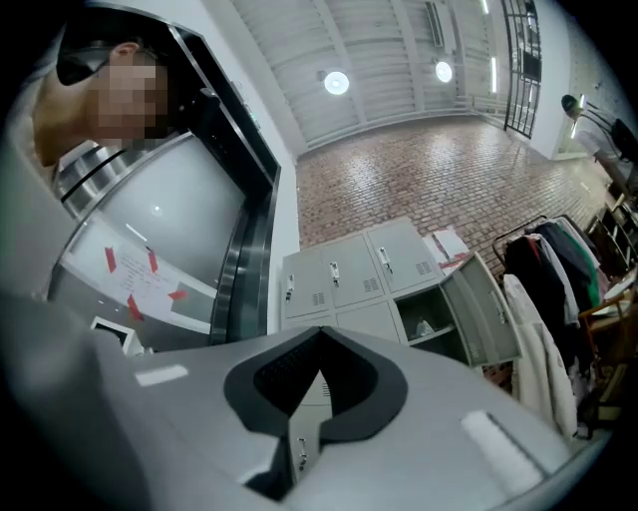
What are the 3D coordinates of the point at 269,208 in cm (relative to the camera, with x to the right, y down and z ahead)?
(-41.2, -37.0, 115.9)

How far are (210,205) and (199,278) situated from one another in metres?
0.51

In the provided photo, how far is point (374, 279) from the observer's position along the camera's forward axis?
29.19 inches

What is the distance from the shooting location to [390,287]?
68.7 centimetres

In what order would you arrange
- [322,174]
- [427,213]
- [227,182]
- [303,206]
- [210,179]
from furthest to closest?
[322,174] → [303,206] → [427,213] → [227,182] → [210,179]

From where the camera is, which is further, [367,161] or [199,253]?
[367,161]

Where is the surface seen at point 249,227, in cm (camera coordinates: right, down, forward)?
(-56.3, -21.2, 112.5)

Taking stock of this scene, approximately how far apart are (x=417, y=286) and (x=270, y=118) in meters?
3.85

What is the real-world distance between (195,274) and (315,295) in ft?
2.11

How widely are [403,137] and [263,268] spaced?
3244 millimetres

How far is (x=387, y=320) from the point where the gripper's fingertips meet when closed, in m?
0.64

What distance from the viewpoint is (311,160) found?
9.596 ft

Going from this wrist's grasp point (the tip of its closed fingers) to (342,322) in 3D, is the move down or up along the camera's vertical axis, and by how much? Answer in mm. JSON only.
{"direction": "down", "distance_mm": 280}

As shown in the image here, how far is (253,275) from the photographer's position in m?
0.82

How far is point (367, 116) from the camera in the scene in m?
2.84

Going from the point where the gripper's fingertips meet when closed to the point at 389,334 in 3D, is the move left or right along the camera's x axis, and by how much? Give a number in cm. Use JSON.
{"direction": "right", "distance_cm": 30.7}

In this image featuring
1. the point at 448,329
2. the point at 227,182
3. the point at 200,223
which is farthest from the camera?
the point at 227,182

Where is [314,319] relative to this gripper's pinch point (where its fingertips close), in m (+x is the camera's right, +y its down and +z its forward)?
(-0.024, 0.290, 0.635)

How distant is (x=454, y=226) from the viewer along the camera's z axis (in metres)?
1.07

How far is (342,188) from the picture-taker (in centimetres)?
193.7

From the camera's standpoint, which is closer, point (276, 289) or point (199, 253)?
point (199, 253)

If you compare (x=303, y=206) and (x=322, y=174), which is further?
(x=322, y=174)

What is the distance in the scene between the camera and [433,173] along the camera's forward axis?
1474 mm

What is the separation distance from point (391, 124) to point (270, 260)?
163.23 inches

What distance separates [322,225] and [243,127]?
141.8cm

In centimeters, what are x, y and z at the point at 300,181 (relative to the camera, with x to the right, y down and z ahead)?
(-35.6, -130.2, 253.7)

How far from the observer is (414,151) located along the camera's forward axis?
184.5cm
